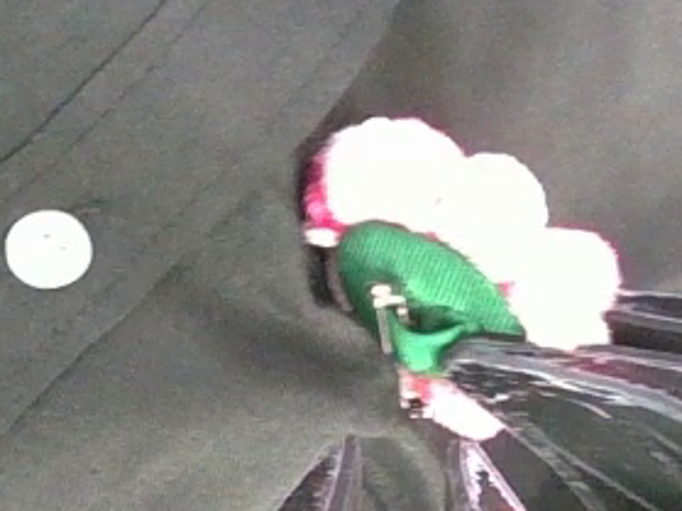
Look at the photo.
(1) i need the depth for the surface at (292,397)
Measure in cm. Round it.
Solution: about 18cm
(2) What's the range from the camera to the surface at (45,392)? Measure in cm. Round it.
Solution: about 15cm
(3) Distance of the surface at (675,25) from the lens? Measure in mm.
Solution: about 236mm
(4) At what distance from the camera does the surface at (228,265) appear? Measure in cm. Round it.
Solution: about 17cm
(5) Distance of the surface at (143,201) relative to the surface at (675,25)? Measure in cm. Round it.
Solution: about 15cm
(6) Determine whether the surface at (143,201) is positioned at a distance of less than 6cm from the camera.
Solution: no
